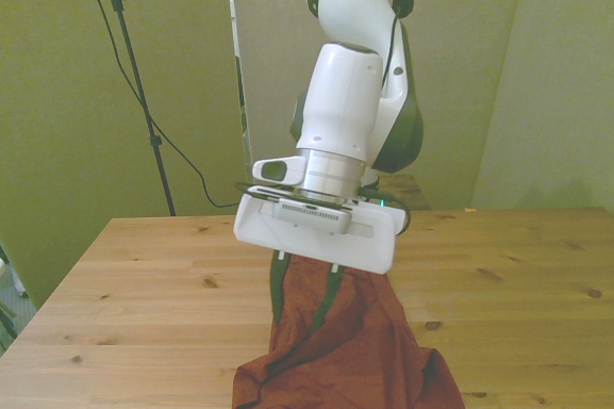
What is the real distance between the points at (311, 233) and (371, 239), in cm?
7.4
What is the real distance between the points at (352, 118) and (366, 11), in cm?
25.9
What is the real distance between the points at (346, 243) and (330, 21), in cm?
37.8
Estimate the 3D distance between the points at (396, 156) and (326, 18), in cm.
27.0
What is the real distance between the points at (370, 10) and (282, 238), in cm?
37.7
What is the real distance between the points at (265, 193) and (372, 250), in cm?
14.9
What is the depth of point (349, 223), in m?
0.504
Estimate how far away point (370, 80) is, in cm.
46.7
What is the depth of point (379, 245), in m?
0.497
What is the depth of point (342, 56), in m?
0.461
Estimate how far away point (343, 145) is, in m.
0.472
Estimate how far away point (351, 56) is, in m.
0.460
